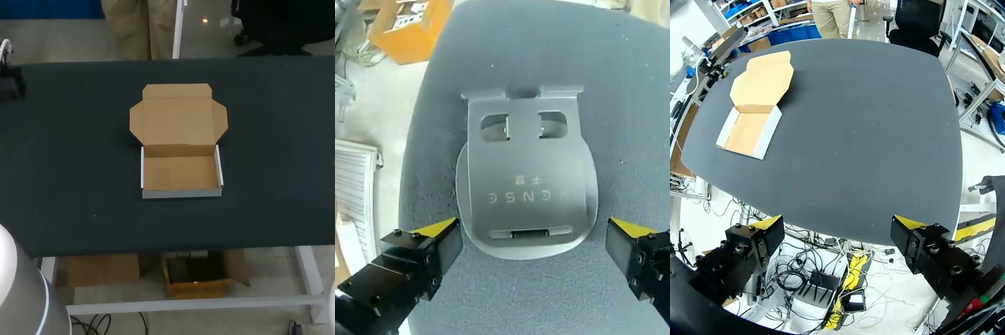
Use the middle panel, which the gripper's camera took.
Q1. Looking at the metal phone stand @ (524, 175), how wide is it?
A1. 9 centimeters

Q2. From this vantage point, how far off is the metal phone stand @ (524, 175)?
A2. 10 centimeters

